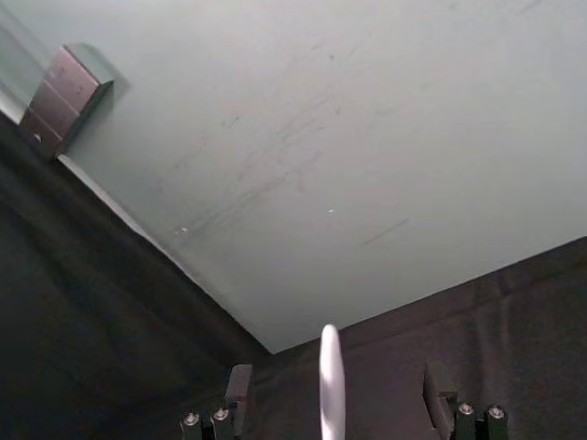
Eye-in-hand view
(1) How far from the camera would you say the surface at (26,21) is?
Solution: 78.9 cm
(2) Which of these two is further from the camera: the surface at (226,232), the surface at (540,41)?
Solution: The surface at (226,232)
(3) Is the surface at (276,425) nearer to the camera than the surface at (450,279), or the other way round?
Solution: The surface at (276,425)
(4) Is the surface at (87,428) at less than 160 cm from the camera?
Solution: Yes
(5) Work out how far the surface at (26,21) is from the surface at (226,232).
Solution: 53.7 cm
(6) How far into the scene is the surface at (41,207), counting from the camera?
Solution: 91.5 cm
